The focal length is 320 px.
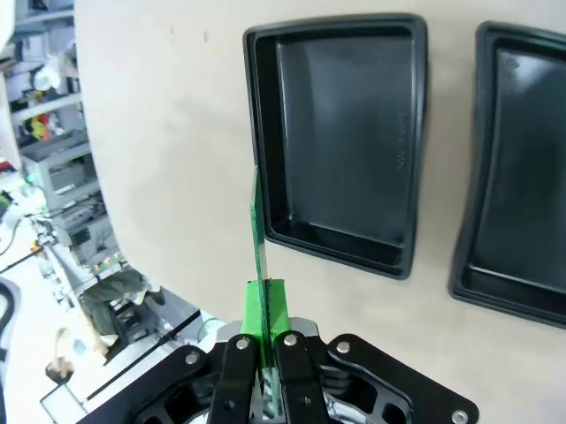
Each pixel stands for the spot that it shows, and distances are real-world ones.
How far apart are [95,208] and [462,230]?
7.841 ft

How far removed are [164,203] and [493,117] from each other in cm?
41.3

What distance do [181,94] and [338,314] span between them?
11.69 inches

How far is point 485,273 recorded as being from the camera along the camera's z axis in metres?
0.21

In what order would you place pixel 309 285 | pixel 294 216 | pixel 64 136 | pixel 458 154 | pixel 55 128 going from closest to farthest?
pixel 458 154, pixel 294 216, pixel 309 285, pixel 64 136, pixel 55 128

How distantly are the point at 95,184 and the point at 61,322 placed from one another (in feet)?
3.33

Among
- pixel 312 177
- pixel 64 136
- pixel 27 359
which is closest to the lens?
pixel 312 177

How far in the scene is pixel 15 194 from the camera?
5.967 ft

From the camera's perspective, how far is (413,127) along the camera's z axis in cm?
18.2

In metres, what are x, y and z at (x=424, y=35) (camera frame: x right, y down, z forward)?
(0.081, -0.107, 0.151)

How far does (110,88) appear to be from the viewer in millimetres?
413

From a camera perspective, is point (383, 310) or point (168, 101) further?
point (168, 101)

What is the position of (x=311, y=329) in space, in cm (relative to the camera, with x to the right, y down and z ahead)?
(1.0, 4.2, 11.7)

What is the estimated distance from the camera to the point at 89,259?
2.44m

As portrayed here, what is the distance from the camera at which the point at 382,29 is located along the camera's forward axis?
0.17 m

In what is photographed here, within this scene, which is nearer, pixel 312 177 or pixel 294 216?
pixel 312 177

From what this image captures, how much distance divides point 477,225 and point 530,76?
0.361 feet

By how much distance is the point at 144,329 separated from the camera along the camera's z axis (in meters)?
3.07

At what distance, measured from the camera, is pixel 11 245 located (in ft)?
5.76

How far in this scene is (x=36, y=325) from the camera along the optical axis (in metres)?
1.65

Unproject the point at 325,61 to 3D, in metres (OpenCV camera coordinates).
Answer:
(0.032, -0.121, 0.222)

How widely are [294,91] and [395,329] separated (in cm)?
24.1

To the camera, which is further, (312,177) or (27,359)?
(27,359)
